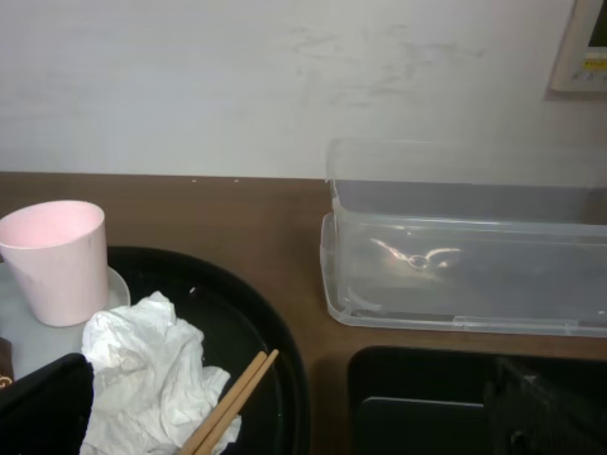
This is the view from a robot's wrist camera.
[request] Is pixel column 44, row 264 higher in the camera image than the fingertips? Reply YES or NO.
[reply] YES.
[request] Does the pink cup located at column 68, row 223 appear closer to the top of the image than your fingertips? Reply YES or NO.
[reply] YES.
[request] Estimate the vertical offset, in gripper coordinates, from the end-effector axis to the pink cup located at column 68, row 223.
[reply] Down 2.7 in.
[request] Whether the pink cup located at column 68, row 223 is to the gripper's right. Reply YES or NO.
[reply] NO.
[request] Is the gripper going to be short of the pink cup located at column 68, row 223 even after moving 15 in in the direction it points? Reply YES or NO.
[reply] NO.
